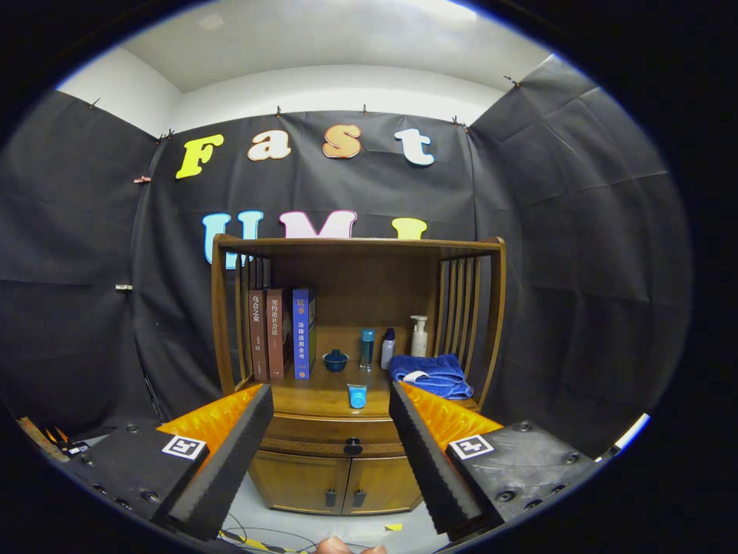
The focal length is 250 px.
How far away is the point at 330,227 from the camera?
109.7cm

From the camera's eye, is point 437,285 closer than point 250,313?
No

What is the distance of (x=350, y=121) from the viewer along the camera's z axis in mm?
1164

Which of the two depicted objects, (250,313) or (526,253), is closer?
(250,313)

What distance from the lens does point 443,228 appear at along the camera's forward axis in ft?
3.813

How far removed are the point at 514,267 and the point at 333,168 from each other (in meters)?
1.020

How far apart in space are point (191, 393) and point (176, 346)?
0.329 m

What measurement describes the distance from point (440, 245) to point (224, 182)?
3.871 ft

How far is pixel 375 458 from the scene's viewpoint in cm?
41.4

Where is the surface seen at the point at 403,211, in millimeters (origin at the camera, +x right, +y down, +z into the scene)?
(168, -356, 1155)

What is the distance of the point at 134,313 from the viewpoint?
2.895 feet

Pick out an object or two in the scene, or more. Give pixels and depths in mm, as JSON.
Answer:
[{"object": "small blue cup", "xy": [357, 396], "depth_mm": 482}, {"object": "small dark knob", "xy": [352, 446], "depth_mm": 406}, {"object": "wooden cabinet", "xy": [357, 322], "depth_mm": 801}, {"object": "dark blue lidded bowl", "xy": [335, 359], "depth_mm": 688}, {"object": "countertop", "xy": [320, 396], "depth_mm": 522}, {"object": "white pump bottle", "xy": [419, 337], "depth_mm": 721}]

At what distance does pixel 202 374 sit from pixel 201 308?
0.425m

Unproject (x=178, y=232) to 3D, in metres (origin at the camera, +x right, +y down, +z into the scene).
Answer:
(-0.975, -0.282, 1.023)

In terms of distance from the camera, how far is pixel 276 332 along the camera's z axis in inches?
23.46

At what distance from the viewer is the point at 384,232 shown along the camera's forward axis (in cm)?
112.3

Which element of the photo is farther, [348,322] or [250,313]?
[348,322]

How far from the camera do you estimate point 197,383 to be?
1.003 meters
